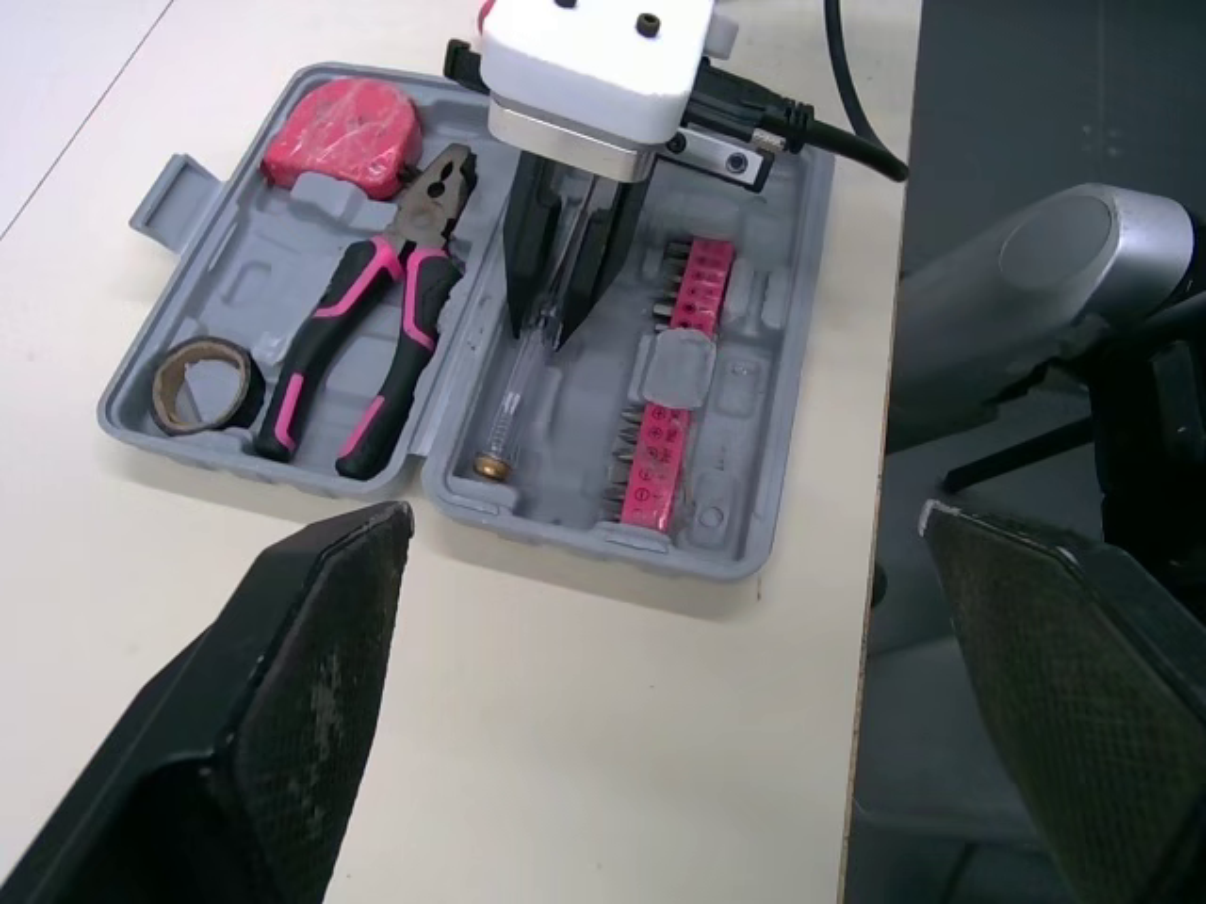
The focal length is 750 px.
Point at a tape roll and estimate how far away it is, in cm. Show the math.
Location: (191, 353)
Edges: (154, 391), (262, 377)
Apparent size = sqrt((262 - 154)^2 + (391 - 377)^2) = 109 px
Actual size ≈ 4.0 cm
Distance from the camera = focal length * actual size / apparent size = 750 * 4.0 / 109 = 27.5 cm
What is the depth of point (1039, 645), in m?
0.08
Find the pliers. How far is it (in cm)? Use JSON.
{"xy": [407, 253], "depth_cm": 30.3}
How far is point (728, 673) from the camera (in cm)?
24.1
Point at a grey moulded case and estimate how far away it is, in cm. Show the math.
Location: (257, 245)
Edges: (174, 251), (799, 373)
Apparent size = sqrt((799 - 174)^2 + (373 - 251)^2) = 637 px
Actual size ≈ 25.2 cm
Distance from the camera = focal length * actual size / apparent size = 750 * 25.2 / 637 = 29.7 cm
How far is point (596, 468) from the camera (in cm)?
26.4
